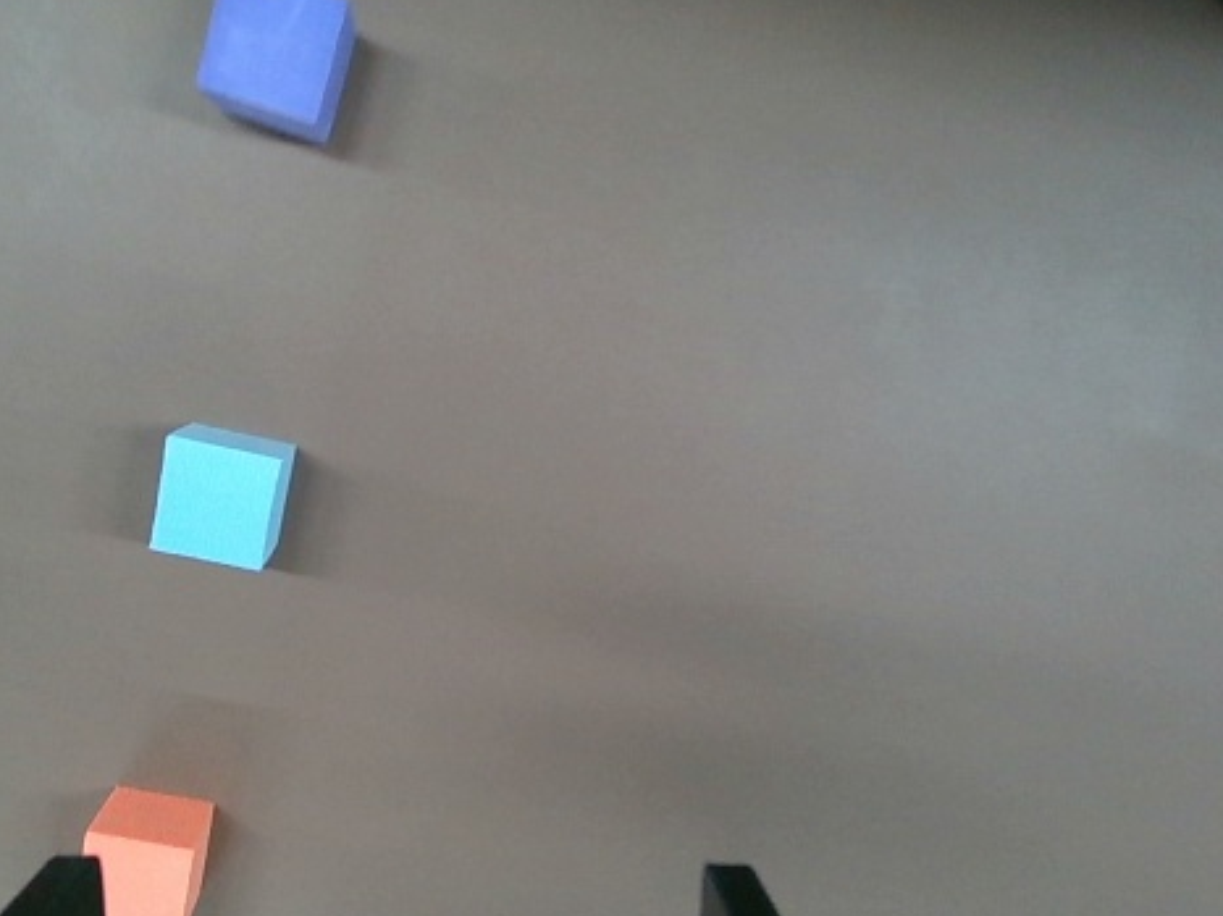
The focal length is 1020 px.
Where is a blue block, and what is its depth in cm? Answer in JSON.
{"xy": [224, 484], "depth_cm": 52.0}
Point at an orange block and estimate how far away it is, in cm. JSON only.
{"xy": [148, 838], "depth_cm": 56.8}
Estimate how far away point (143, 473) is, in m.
0.580
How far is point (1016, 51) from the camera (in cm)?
56.6
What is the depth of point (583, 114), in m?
0.556
